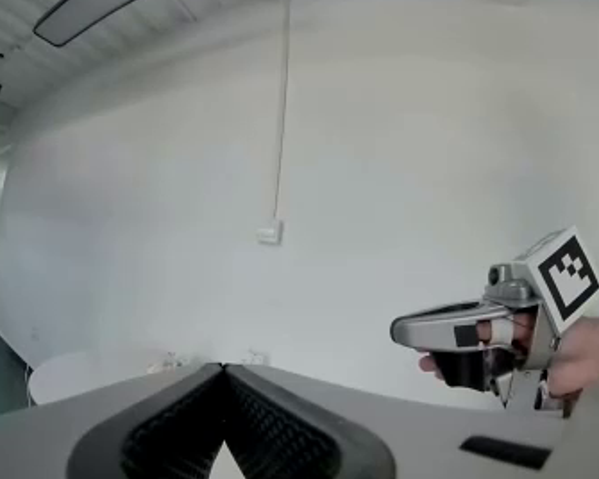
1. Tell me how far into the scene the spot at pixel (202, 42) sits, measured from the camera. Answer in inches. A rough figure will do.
49in
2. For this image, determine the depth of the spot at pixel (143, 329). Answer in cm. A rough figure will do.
110cm
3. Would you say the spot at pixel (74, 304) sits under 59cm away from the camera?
no
